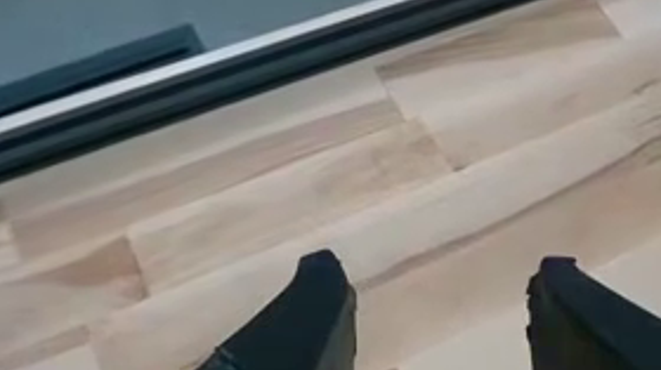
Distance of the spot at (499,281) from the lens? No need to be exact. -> Depth: 0.42 m.
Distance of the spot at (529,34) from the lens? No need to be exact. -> Depth: 0.51 m.
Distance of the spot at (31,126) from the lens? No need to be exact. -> Depth: 0.44 m.
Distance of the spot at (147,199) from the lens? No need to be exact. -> Depth: 0.44 m.
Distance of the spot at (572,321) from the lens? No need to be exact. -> Depth: 0.08 m.
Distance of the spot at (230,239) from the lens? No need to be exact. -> Depth: 0.43 m.
